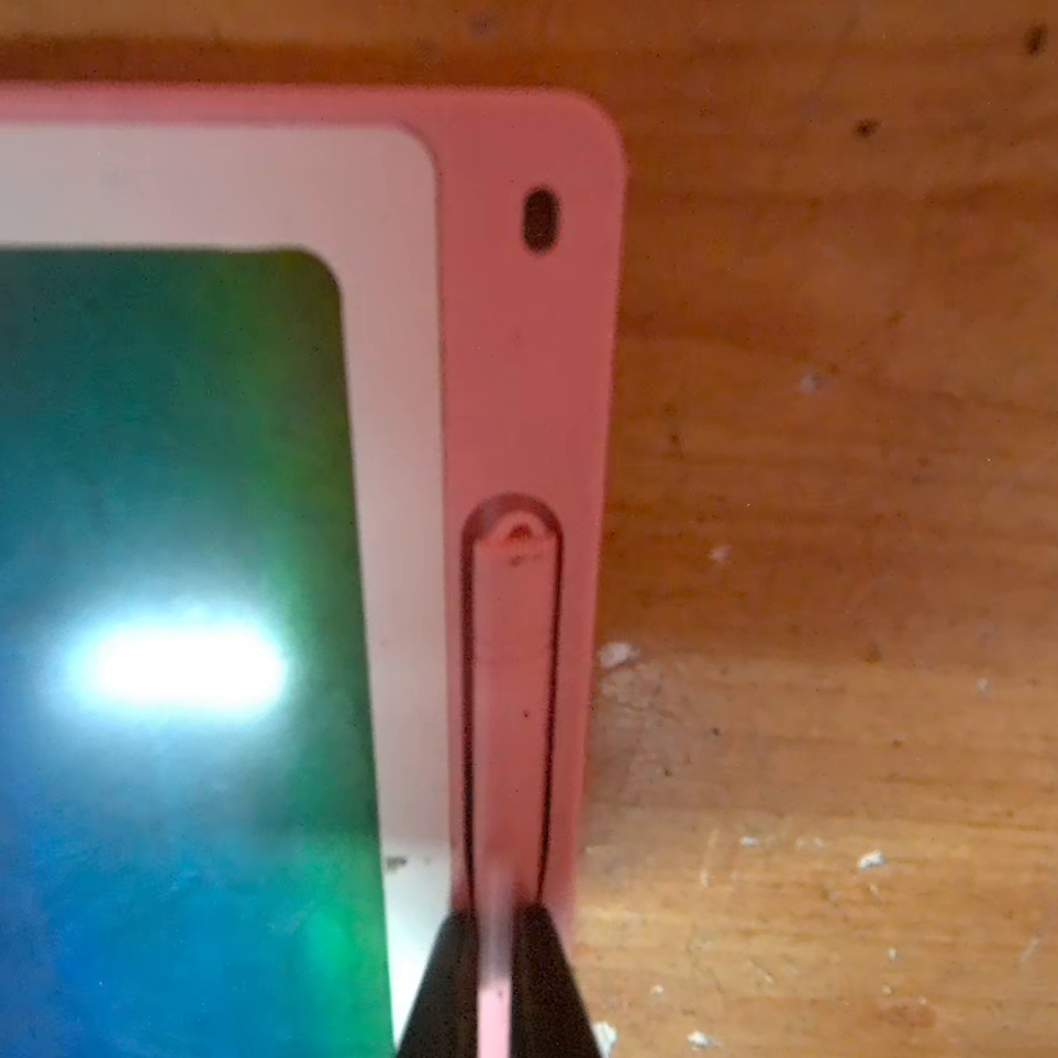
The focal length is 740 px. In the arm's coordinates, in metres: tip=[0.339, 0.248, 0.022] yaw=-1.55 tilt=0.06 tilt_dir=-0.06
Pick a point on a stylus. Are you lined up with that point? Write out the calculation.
Stylus: at (511, 686)
Spot straight below the gripper: (508, 940)
Gap right in the picture: about 0.000 m
Gap up in the picture: about 0.037 m
Picture right, in the arm's axes = (cos(yaw), sin(yaw)) = (cos(-1.55), sin(-1.55)) = (0.021, -1.000)
Picture up, in the arm's axes = (-sin(yaw), cos(yaw)) = (1.000, 0.021)
Move = gap right * picture right + gap up * picture up = 0.000 * (0.021, -1.000) + 0.037 * (1.000, 0.021) = (0.037, 0.001) m
New position = tip + move = (0.339, 0.248) + (0.037, 0.001) = (0.376, 0.249) m
Distance to move = sqrt(0.037^2 + 0.001^2) = 0.037 m
Lined up (within 0.02 m)? 0.037 >= 0.02, so no
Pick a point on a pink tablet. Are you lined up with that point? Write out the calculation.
Pink tablet: at (526, 346)
Spot straight below the gripper: (508, 940)
Gap right in the picture: about 0.001 m
Gap up in the picture: about 0.072 m
Picture right, in the arm's axes = (cos(yaw), sin(yaw)) = (cos(-1.55), sin(-1.55)) = (0.021, -1.000)
Picture up, in the arm's axes = (-sin(yaw), cos(yaw)) = (1.000, 0.021)
Move = gap right * picture right + gap up * picture up = 0.001 * (0.021, -1.000) + 0.072 * (1.000, 0.021) = (0.072, 0.001) m
New position = tip + move = (0.339, 0.248) + (0.072, 0.001) = (0.411, 0.249) m
Distance to move = sqrt(0.072^2 + 0.001^2) = 0.072 m
Lined up (within 0.02 m)? 0.072 >= 0.02, so no
